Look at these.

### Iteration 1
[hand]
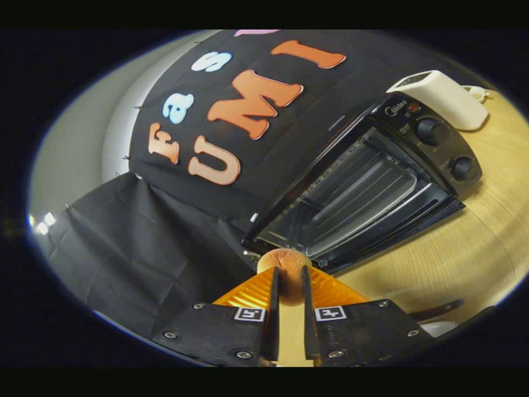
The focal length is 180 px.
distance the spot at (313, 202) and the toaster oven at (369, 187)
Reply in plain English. The spot at (313, 202) and the toaster oven at (369, 187) sit about 8.6in from each other.
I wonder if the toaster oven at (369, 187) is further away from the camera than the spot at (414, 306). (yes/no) Yes
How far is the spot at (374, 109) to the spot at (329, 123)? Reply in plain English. The real-world distance between the spot at (374, 109) and the spot at (329, 123) is approximately 24.4in.
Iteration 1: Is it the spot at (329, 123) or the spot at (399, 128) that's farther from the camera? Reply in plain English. Of the spot at (329, 123) and the spot at (399, 128), the one with the larger depth is the spot at (329, 123).

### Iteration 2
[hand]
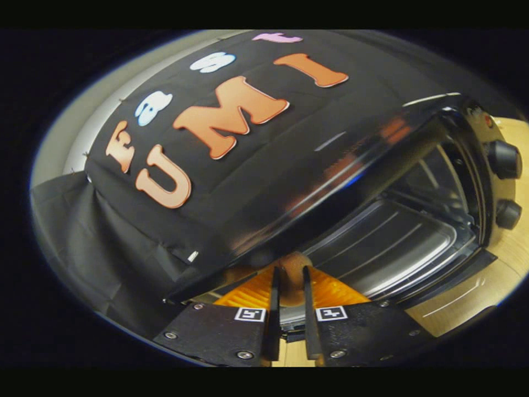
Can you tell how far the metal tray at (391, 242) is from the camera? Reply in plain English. In this image, the depth of the metal tray at (391, 242) is roughly 6.1in.
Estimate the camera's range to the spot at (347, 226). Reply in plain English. The spot at (347, 226) appears at a camera distance of 10.1in.
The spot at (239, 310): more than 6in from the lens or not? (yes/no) No

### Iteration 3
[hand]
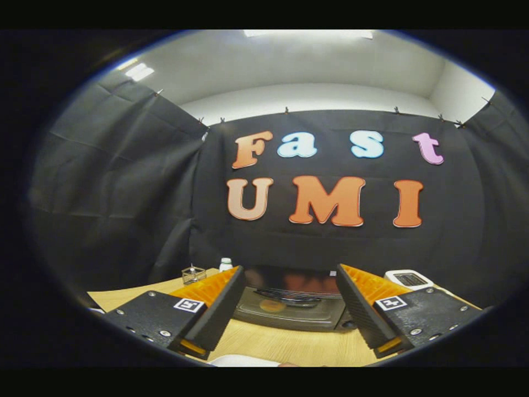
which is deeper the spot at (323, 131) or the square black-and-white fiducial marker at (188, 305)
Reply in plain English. Out of the spot at (323, 131) and the square black-and-white fiducial marker at (188, 305), the one further from the camera is the spot at (323, 131).
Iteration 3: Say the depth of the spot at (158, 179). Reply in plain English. Looking through the camera, the spot at (158, 179) is about 41.3in away.
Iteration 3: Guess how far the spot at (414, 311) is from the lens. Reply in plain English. From where the picture was taken, the spot at (414, 311) is about 1.7in away.
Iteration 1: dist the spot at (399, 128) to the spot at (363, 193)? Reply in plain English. distance from the spot at (399, 128) to the spot at (363, 193) is roughly 7.4in
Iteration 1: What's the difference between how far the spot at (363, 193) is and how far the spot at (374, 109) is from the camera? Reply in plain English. The extra depth of the spot at (363, 193) over the spot at (374, 109) is 6.4in.
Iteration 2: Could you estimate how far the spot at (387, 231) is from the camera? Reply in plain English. The distance from the camera to the spot at (387, 231) is 6.9in.
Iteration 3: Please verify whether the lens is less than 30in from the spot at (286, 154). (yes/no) No
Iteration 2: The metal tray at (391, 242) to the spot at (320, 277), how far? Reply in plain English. As the crow flies, the metal tray at (391, 242) to the spot at (320, 277) is 4.2in.
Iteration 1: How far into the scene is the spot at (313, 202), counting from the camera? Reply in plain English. In camera coordinates, the spot at (313, 202) has a depth of 19.6in.
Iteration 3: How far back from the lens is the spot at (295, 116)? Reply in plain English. The scene depth at the spot at (295, 116) is 40.2in.
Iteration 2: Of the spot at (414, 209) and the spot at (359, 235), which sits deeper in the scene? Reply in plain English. From the camera's viewpoint, the farther of the spot at (414, 209) and the spot at (359, 235) is the spot at (359, 235).
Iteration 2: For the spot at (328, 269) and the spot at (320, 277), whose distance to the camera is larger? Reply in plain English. Looking at the spot at (328, 269) and the spot at (320, 277), the one further back is the spot at (328, 269).
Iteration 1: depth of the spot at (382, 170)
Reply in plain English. Measured from the camera, the spot at (382, 170) is 10.8in away.
